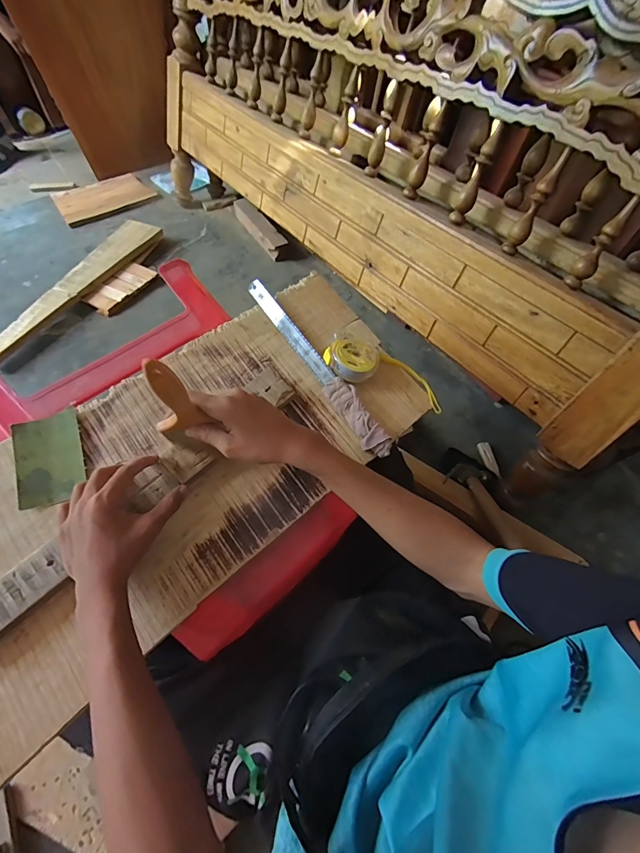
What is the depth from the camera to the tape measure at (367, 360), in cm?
50.9
